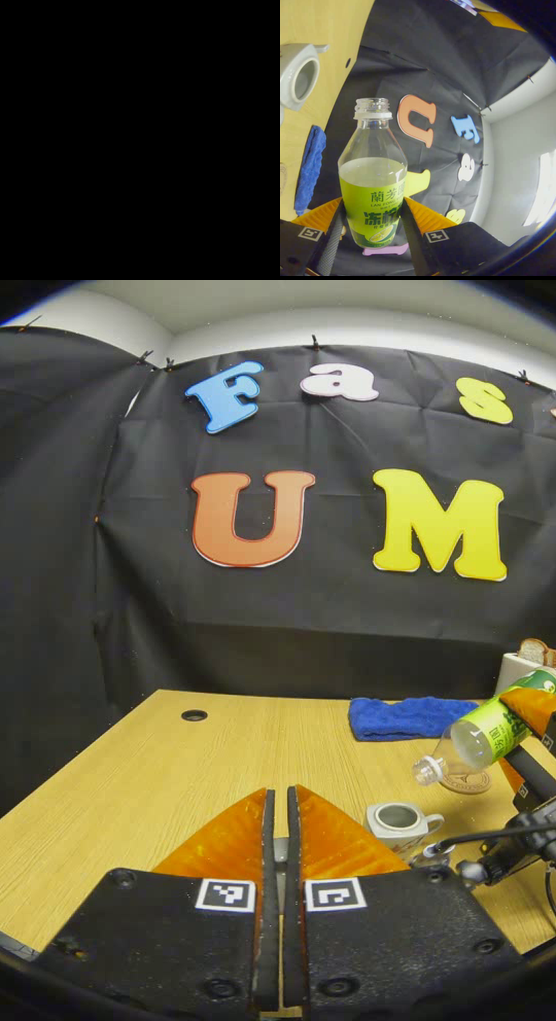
Q1. I want to know how far the spot at (451, 182) is from the camera.
[a] 134.0 cm
[b] 64.3 cm
[c] 92.9 cm
[d] 44.6 cm
A1. c

Q2. How far is the spot at (412, 104) located from the bottle at pixel (373, 183)?
[a] 72.3 cm
[b] 26.0 cm
[c] 43.3 cm
A2. a

Q3. What distance separates the spot at (451, 182) from the spot at (362, 134)?
[a] 270.3 cm
[b] 94.5 cm
[c] 457.0 cm
[d] 159.8 cm
A3. b

